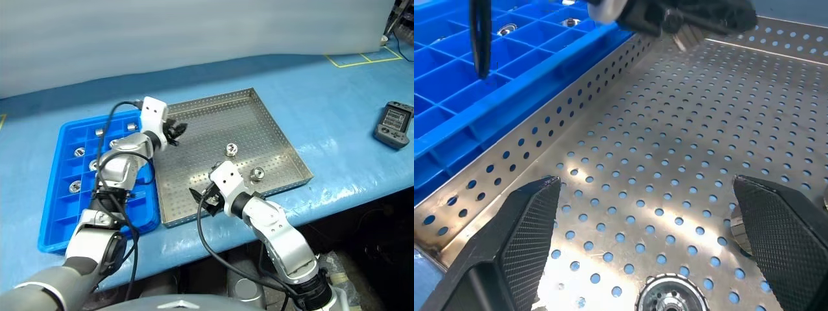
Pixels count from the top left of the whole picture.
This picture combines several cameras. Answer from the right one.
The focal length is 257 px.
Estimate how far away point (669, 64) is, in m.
0.346
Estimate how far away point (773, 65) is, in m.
0.346
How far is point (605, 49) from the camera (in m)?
0.286
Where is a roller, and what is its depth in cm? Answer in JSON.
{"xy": [669, 300], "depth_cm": 13.3}
